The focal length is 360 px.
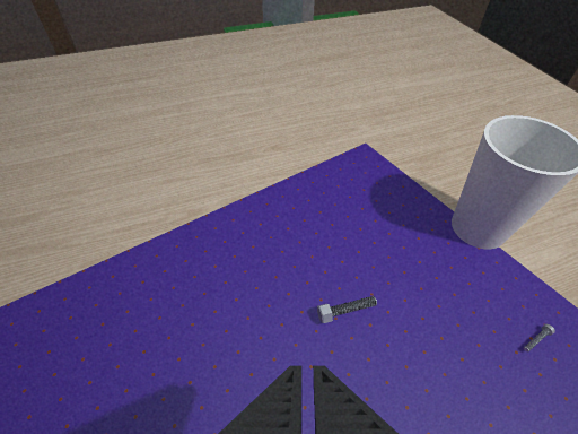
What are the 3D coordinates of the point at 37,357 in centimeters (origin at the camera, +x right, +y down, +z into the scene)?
(-17.3, 9.7, 24.8)

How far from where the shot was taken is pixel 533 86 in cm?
50.4

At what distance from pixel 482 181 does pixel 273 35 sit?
0.459 metres

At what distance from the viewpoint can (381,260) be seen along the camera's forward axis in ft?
1.001

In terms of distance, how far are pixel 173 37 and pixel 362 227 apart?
2.629m

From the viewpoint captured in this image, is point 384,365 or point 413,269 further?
point 413,269

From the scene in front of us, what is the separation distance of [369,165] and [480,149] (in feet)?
0.422

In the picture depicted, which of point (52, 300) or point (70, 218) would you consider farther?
point (70, 218)

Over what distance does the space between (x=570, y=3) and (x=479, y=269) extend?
1.992 meters

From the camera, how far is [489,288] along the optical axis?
28.9cm

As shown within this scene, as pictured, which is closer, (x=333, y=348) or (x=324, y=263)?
(x=333, y=348)

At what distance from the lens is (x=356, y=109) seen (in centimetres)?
45.9

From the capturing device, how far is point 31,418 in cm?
22.3

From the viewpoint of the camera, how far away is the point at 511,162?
9.56 inches

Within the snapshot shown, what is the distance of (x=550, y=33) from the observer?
5.596 ft

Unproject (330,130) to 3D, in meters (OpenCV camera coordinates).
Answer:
(0.049, -0.103, 0.429)

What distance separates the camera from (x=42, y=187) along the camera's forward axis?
1.177 ft

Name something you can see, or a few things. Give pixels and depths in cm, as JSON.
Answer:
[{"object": "cup", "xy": [509, 183], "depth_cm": 25.3}, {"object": "bolt", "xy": [343, 309], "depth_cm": 26.6}]
